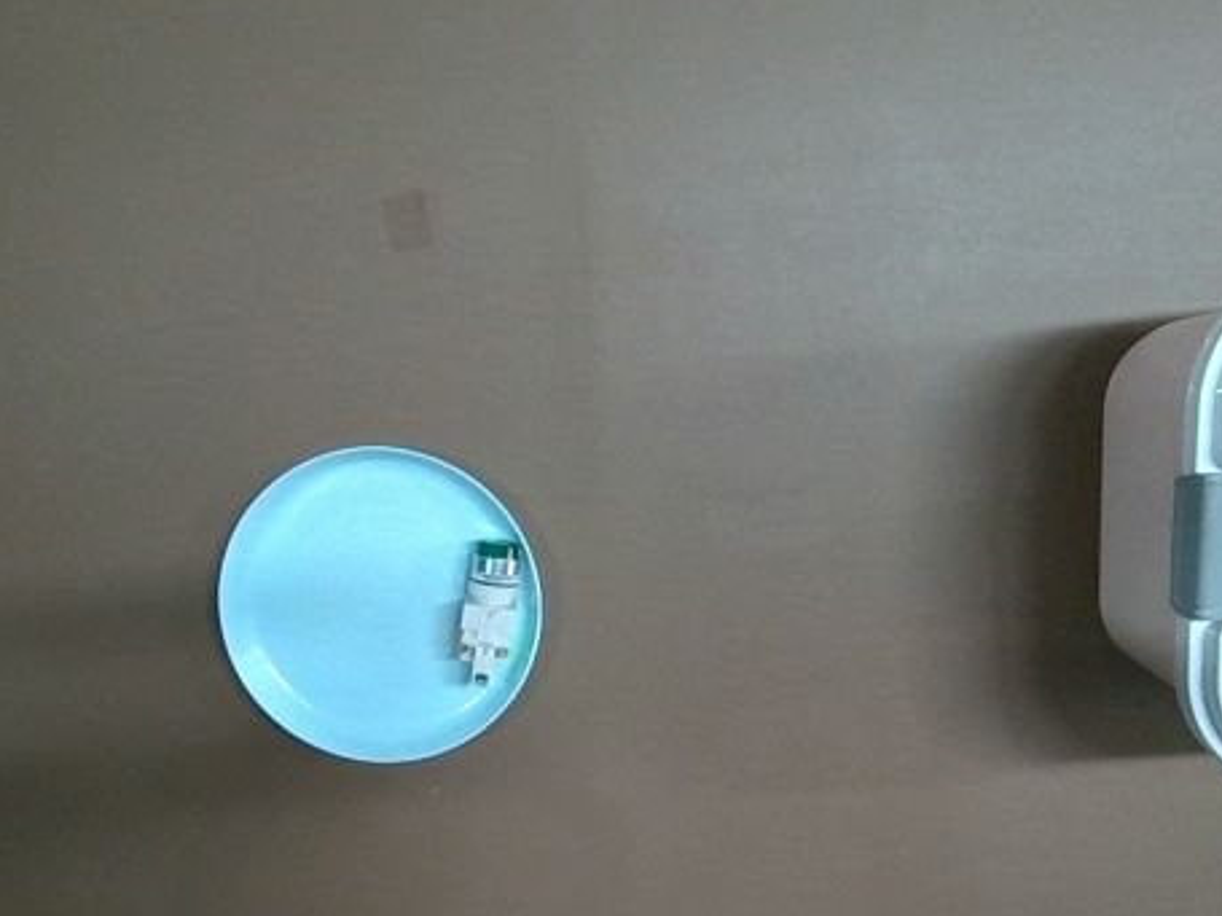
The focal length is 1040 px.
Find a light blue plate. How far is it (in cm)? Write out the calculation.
Pixel: (345, 562)
Endpoints: (218, 604), (541, 604)
Span in the image = 541 − 218 = 323 px
True span ≈ 18.6 cm
Distance = focal length × true span ÷ span in the image = 1040 × 18.6 ÷ 323 = 59.9 cm
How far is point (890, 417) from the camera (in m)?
0.59
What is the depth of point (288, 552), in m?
0.60
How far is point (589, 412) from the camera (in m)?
0.59
